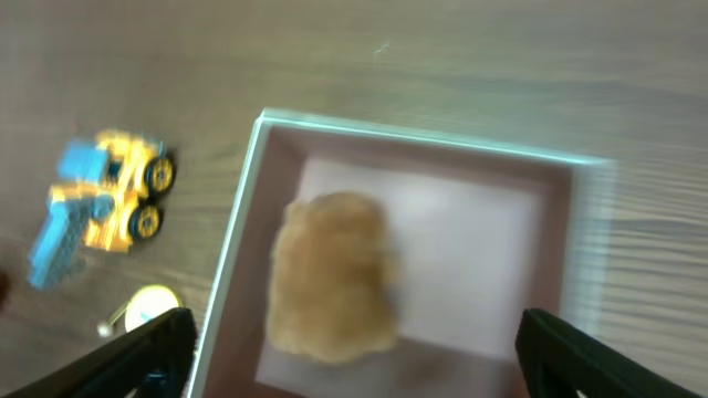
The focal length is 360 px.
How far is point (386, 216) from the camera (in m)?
0.291
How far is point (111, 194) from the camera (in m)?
0.287
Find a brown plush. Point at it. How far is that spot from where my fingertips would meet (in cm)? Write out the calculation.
Where the fingertips would meet: pixel (350, 329), depth ≈ 9.5 cm
Brown plush: pixel (330, 325), depth ≈ 21.3 cm
Ahead = object depth − fingertip depth = 21.3 − 9.5 = 11.8 cm
Right of the fingertips ≈ -1.2 cm
Down from the fingertips ≈ 4.1 cm
Total distance = √(ahead² + right² + down²) = √(11.8² + (-1.2)² + 4.1²) = 12.5 cm
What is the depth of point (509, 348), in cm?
25.8
